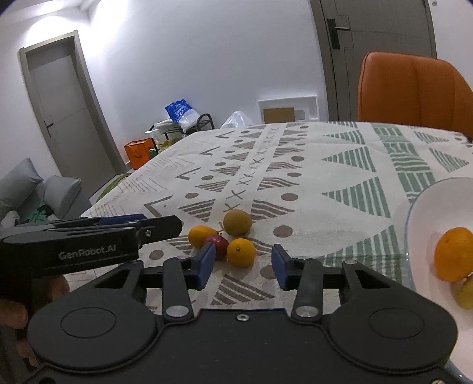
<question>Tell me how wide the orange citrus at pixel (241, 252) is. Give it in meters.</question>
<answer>Best guess: 0.025 m.</answer>
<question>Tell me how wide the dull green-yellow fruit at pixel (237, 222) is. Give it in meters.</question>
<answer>Best guess: 0.028 m.</answer>
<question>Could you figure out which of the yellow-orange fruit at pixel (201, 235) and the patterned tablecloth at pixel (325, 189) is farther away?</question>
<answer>The patterned tablecloth, by depth.</answer>
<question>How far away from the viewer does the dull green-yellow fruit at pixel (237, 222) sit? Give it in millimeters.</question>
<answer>212 mm, roughly.</answer>
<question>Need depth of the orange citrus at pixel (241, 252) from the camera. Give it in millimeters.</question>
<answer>178 mm.</answer>
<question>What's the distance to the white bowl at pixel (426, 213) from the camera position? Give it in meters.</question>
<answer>It's 0.137 m away.</answer>
